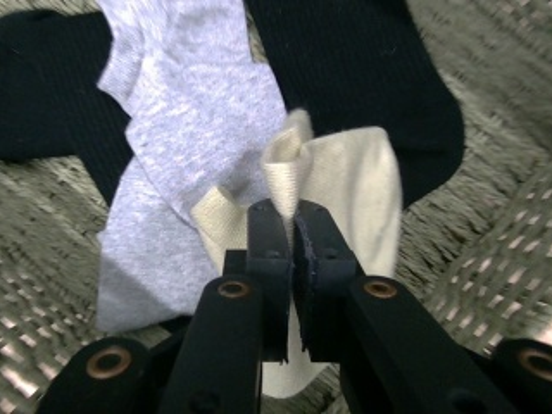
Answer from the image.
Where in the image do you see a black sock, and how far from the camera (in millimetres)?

368,85, 184 millimetres

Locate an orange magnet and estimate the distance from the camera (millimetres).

I don't see an orange magnet.

